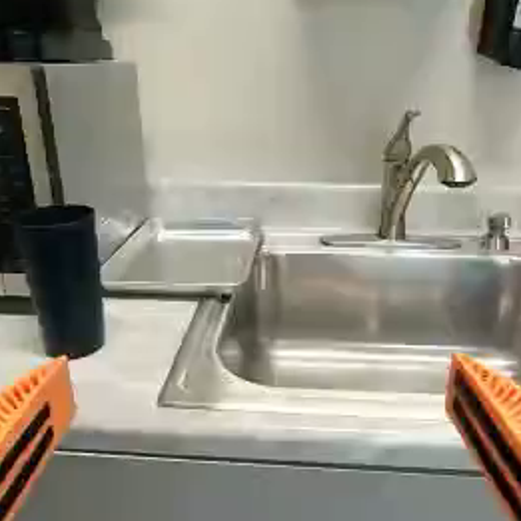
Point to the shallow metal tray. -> (178, 262)
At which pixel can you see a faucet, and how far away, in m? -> (402, 184), 0.822 metres
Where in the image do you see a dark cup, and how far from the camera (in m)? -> (60, 286), 0.533 metres
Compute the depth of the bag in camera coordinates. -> The camera can't see the bag from here.
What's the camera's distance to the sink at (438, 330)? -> Approx. 0.888 metres.
